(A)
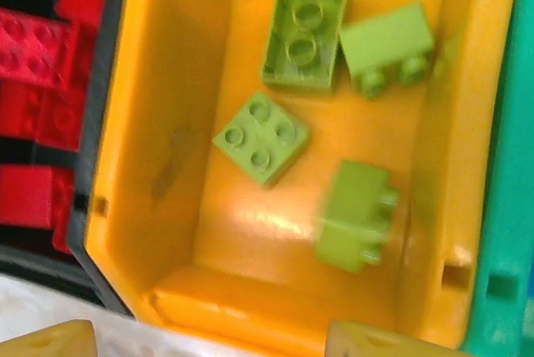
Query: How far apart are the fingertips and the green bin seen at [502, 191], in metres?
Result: 0.082 m
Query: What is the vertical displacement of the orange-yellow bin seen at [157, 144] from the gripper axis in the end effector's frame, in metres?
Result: 0.014 m up
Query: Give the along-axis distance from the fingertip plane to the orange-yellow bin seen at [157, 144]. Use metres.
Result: 0.091 m
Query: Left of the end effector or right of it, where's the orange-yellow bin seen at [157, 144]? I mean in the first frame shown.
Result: Left
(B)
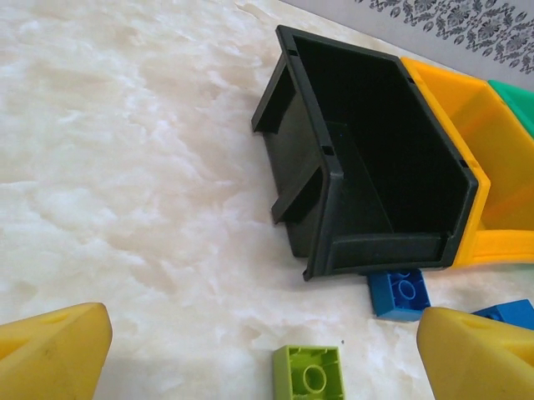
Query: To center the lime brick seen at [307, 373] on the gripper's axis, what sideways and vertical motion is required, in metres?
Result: 0.024 m to the right / 0.090 m down
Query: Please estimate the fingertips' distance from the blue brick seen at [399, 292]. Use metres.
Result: 0.160 m
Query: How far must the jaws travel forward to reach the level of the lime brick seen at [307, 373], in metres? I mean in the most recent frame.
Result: 0.050 m
